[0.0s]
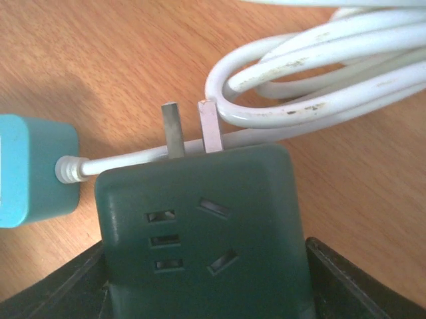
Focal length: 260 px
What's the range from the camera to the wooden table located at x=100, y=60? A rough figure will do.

~136mm

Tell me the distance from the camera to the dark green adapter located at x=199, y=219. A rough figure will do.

~67mm

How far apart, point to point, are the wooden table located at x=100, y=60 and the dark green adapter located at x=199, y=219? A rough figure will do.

~111mm

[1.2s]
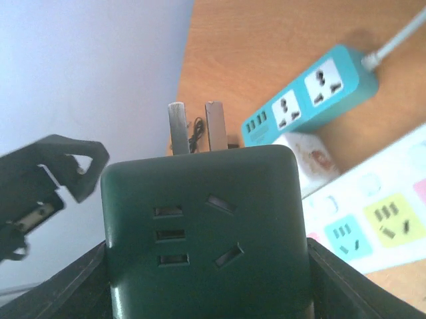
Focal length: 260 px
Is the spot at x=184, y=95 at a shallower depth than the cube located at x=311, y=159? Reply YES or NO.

NO

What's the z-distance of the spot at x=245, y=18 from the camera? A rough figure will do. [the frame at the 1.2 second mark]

~396mm

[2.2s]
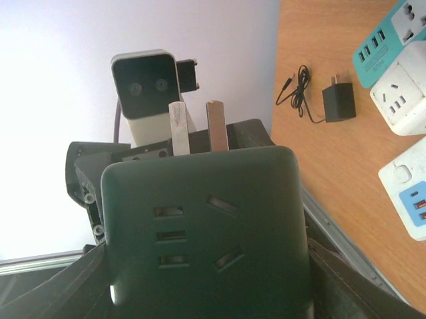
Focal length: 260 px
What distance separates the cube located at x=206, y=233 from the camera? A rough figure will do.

~68mm

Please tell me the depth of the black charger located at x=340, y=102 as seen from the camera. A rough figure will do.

~349mm

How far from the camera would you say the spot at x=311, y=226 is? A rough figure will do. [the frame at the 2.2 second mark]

~478mm

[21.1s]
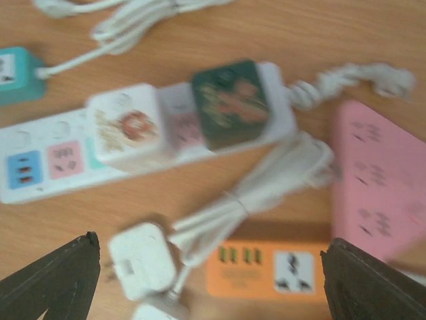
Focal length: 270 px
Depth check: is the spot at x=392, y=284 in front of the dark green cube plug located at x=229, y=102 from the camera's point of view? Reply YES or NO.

YES

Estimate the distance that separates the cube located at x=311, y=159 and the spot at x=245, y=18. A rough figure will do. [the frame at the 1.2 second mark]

~265mm

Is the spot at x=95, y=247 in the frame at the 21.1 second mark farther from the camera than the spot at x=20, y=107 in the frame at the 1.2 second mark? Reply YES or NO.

NO

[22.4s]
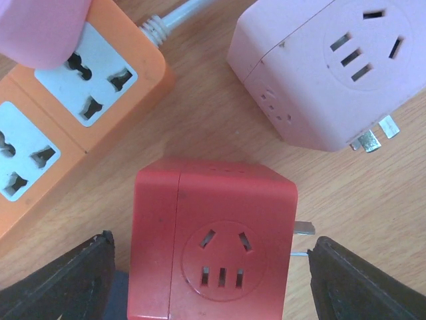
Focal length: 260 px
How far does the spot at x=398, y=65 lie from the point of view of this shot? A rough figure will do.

~88mm

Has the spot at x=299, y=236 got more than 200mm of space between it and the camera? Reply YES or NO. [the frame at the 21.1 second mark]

YES

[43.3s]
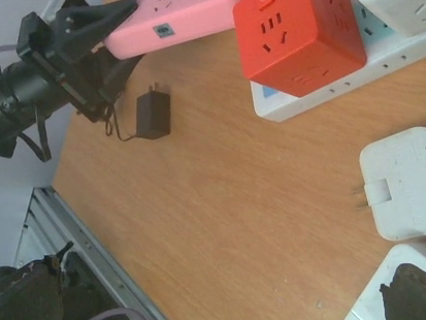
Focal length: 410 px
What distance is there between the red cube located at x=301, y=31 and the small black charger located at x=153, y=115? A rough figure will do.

~256mm

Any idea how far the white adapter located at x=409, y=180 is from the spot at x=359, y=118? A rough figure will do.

~65mm

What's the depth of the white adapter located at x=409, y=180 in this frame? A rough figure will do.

~245mm

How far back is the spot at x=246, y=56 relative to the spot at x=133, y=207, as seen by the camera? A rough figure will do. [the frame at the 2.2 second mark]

~560mm

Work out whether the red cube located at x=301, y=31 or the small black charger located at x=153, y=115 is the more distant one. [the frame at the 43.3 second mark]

the small black charger

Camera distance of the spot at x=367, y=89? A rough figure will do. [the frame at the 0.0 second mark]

~79mm

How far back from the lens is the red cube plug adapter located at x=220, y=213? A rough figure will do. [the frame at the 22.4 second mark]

~92mm

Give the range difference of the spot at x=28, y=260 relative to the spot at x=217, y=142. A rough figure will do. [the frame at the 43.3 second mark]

~321mm

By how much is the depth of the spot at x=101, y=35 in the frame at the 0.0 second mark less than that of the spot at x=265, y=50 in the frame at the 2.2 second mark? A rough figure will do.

493mm

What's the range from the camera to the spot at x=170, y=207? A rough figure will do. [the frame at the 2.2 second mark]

~69mm

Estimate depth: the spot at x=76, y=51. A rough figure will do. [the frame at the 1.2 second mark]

~530mm

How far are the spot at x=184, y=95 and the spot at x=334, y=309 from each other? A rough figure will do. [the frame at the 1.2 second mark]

~548mm

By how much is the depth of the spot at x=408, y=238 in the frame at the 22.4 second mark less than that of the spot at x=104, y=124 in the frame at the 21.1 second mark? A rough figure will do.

47mm

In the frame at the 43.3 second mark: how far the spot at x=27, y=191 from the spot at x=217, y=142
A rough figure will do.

~494mm

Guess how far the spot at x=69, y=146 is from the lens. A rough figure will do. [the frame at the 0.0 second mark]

~127mm

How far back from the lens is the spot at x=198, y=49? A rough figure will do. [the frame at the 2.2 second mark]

~607mm

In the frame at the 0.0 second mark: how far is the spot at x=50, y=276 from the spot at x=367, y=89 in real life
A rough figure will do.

~100mm

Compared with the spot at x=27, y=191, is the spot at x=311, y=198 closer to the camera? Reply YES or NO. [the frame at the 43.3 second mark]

YES

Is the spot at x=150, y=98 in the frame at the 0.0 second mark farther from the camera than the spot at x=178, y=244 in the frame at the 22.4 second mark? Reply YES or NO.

YES

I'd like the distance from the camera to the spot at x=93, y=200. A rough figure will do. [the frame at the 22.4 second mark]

~151mm

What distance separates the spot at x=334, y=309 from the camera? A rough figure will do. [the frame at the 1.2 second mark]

~51mm

